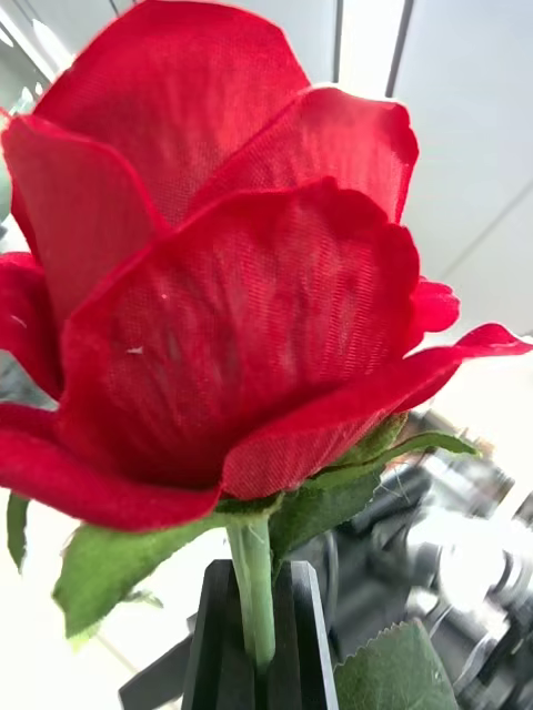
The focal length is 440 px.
Between the surface at x=408, y=18 and the surface at x=479, y=284, the object deeper in the scene is the surface at x=479, y=284.
From where the picture was taken, the surface at x=453, y=10 is about 181cm away.
In camera coordinates, the surface at x=492, y=472 has a depth of 512cm.
